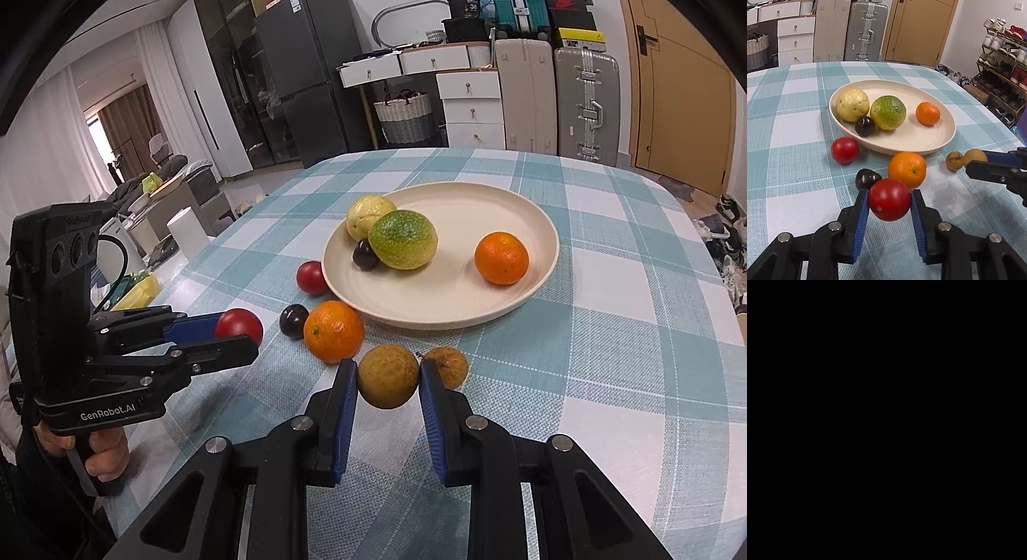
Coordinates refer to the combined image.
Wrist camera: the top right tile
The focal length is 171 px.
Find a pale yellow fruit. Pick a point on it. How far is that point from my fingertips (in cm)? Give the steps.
Where the fingertips would meet: at (889, 194), depth ≈ 13.1 cm
Pale yellow fruit: at (852, 105), depth ≈ 20.7 cm
Ahead = object depth − fingertip depth = 20.7 − 13.1 = 7.6 cm
Right of the fingertips ≈ -4.7 cm
Down from the fingertips ≈ -9.1 cm
Straight-line distance = √(ahead² + right² + down²) = √(7.6² + (-4.7)² + (-9.1)²) = 12.8 cm
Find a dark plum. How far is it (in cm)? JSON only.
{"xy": [867, 178], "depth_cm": 15.8}
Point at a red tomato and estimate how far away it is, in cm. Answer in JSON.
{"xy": [889, 199], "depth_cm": 10.5}
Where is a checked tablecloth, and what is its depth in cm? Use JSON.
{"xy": [756, 131], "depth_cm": 19.4}
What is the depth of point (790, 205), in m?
0.139
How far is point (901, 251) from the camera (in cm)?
13.2
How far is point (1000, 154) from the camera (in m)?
0.161
